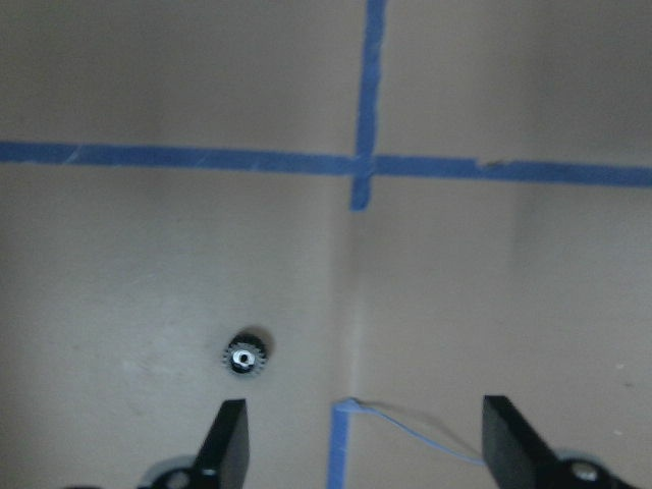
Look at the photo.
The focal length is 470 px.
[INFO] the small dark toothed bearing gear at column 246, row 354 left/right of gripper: left
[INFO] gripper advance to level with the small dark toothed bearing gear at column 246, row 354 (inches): 3.4
